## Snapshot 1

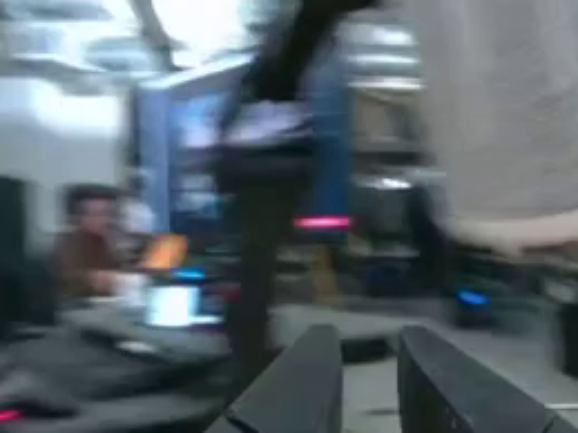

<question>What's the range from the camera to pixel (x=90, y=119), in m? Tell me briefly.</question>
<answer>I'd estimate 5.05 m.</answer>
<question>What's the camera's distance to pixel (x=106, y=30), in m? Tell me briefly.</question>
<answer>Its depth is about 4.97 m.</answer>
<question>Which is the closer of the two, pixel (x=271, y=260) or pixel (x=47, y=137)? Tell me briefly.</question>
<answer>Pixel (x=271, y=260) is in front.</answer>
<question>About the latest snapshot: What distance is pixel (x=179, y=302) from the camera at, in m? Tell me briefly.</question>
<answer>Somewhere near 1.27 m.</answer>
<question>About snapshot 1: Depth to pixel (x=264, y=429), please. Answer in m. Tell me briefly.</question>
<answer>Depth: 0.07 m.</answer>
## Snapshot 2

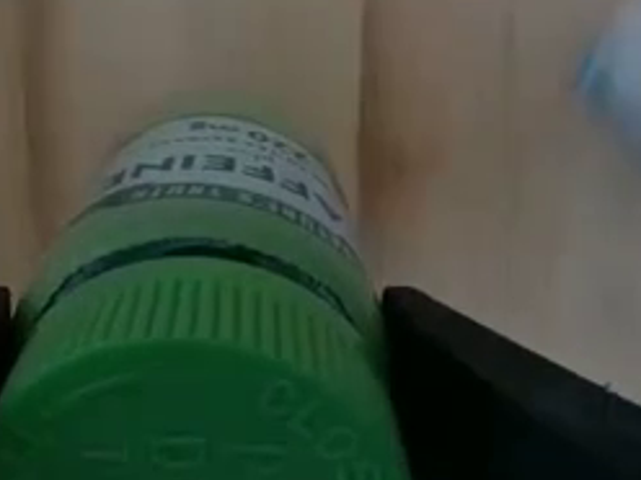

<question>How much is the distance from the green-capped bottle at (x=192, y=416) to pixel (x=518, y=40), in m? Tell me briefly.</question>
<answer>Estimated: 0.15 m.</answer>
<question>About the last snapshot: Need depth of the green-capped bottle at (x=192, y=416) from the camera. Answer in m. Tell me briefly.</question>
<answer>0.08 m.</answer>
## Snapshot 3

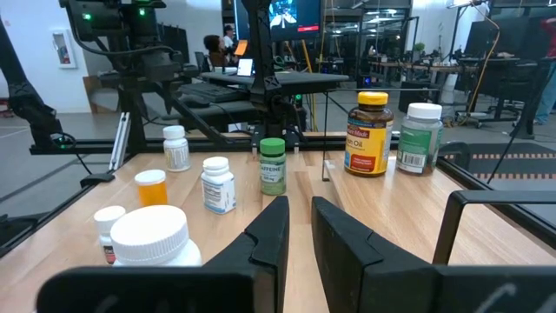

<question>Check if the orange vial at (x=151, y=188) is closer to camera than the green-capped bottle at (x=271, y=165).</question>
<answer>Yes.</answer>
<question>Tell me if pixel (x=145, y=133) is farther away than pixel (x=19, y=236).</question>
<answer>Yes.</answer>
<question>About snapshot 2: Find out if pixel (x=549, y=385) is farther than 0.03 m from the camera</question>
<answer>Yes.</answer>
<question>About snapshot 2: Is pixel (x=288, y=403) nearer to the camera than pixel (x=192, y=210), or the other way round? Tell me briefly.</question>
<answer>It's pixel (x=288, y=403).</answer>
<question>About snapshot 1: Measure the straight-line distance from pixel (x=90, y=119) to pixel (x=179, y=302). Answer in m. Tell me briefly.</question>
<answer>Around 4.04 m, point to point.</answer>
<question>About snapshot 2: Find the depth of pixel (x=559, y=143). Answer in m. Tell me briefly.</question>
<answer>About 0.21 m from the camera.</answer>
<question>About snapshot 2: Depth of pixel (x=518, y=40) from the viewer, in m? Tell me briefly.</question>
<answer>Estimated at 0.20 m.</answer>
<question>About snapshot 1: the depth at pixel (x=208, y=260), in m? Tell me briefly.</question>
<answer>1.47 m or so.</answer>
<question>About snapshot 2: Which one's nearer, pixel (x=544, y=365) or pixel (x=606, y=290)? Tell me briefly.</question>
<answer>Pixel (x=544, y=365), it seems.</answer>
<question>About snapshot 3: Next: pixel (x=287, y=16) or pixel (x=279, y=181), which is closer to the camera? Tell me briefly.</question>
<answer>Pixel (x=279, y=181), it seems.</answer>
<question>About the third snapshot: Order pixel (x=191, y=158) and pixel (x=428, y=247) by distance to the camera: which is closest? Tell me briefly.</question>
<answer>Pixel (x=428, y=247) is the nearer one.</answer>
